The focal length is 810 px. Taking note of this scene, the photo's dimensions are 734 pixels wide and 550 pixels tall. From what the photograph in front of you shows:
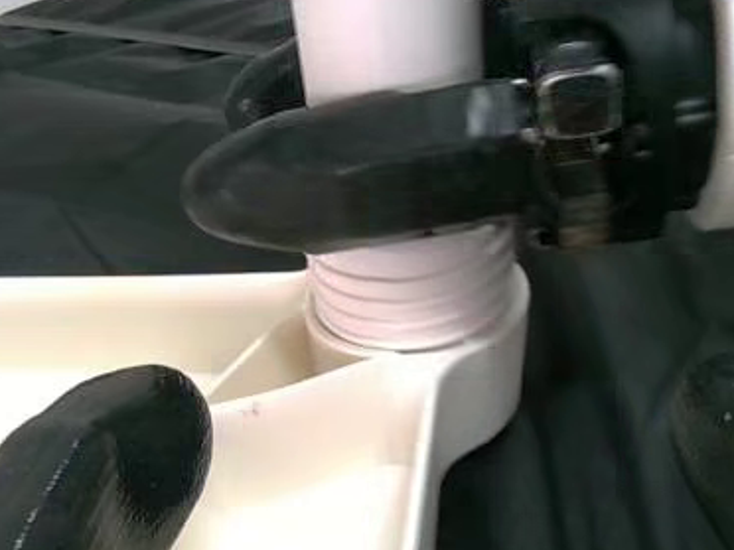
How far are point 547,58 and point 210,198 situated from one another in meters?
0.069

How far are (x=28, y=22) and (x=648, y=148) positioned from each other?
21.53 inches

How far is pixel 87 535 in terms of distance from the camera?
2.54 inches

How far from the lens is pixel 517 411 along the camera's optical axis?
0.206 m

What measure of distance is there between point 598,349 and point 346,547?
0.333ft

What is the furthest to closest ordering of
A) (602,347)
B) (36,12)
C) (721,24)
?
1. (36,12)
2. (602,347)
3. (721,24)

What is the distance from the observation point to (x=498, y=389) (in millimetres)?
191

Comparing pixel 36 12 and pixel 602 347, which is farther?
pixel 36 12

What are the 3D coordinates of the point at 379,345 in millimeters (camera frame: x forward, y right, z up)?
(178, 3, -16)

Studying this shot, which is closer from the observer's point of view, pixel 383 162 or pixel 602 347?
pixel 383 162

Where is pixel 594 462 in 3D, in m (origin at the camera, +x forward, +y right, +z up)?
(0.188, 0.055, -0.045)

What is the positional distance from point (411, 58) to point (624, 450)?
0.107 metres

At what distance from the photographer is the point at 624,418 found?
0.656 feet

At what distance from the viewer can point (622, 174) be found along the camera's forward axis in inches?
5.67

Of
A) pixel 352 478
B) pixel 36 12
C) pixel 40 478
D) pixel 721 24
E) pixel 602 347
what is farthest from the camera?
pixel 36 12

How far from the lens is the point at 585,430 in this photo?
0.197 meters

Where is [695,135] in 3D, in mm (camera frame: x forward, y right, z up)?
(139, 57, 24)

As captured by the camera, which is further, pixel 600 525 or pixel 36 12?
pixel 36 12

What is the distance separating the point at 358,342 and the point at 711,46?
0.301 feet

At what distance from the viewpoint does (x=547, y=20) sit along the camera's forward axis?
141 mm

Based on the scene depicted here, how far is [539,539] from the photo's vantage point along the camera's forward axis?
6.76 inches

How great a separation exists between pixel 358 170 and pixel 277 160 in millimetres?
16

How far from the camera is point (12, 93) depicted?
1.550 feet
